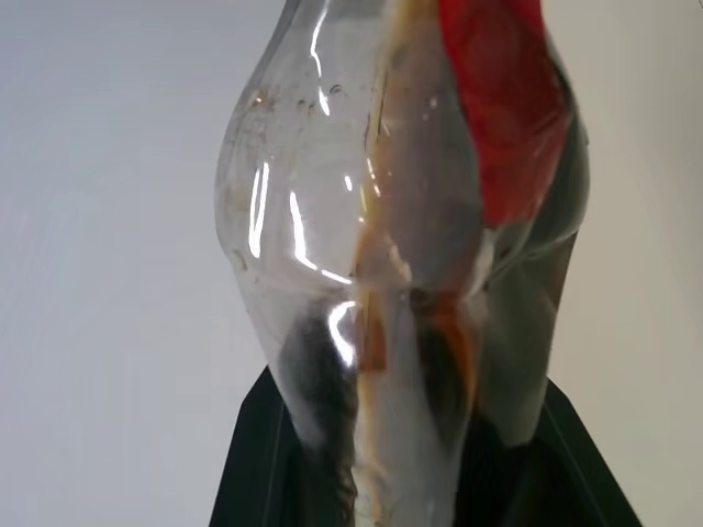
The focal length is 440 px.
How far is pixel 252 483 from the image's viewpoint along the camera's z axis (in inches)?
2.25

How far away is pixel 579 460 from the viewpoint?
0.064 metres

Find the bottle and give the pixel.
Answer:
(406, 219)

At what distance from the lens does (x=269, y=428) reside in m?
0.065

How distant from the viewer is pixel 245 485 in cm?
5.7

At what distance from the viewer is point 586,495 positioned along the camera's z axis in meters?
0.059

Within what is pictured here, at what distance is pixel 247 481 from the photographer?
0.189ft

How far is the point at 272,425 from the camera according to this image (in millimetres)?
65

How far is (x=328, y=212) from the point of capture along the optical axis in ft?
0.289

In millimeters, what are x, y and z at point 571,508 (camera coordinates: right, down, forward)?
(31, 34, 60)
